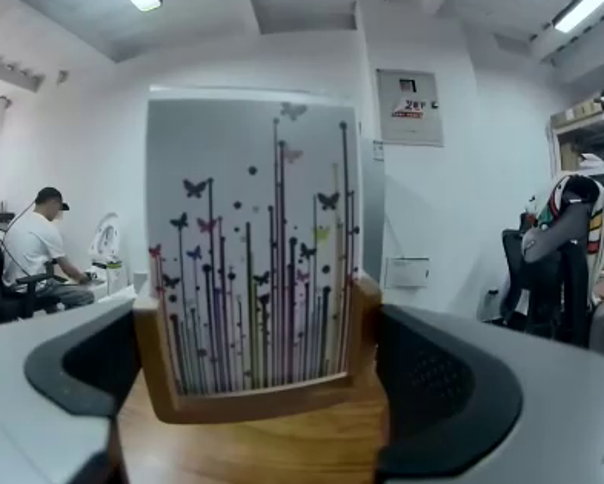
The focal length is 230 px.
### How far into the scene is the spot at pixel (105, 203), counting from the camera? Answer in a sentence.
The camera depth at the spot at pixel (105, 203) is 1.82 m.

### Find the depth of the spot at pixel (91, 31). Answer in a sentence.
The spot at pixel (91, 31) lies at roughly 1.09 m from the camera.

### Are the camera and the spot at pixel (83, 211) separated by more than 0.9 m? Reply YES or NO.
YES

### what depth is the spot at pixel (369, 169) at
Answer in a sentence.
From the viewpoint of this photo, the spot at pixel (369, 169) is 1.23 m away.

